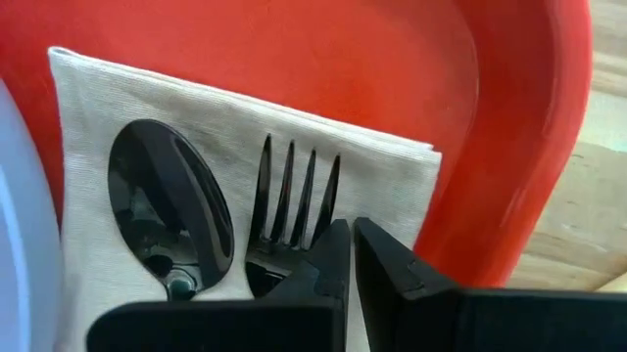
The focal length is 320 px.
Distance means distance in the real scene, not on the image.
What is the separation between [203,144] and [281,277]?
54 mm

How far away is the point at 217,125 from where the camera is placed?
0.338 ft

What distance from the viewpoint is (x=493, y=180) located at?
94mm

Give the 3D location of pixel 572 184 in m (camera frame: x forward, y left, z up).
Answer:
(0.109, -0.089, -0.002)

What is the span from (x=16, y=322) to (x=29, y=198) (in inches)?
1.40

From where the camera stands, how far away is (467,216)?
99 millimetres

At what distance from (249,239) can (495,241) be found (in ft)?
0.261

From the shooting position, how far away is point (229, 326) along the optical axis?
3.4cm

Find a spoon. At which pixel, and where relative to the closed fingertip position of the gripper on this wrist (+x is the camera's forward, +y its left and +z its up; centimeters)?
(168,204), offset (-0.4, 6.1, 0.9)

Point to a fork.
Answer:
(270, 258)

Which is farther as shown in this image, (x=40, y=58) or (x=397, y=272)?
(x=40, y=58)

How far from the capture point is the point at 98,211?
0.111 metres

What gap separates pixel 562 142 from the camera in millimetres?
84

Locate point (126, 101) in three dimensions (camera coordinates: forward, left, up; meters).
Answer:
(0.101, 0.062, 0.025)

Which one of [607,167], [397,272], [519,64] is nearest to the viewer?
[397,272]

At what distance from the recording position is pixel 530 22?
0.082 m

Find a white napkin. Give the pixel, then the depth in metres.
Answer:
(393, 176), 0.105 metres

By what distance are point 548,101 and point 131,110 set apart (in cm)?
12.4

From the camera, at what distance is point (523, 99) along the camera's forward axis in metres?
0.087

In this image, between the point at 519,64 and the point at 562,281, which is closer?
the point at 519,64
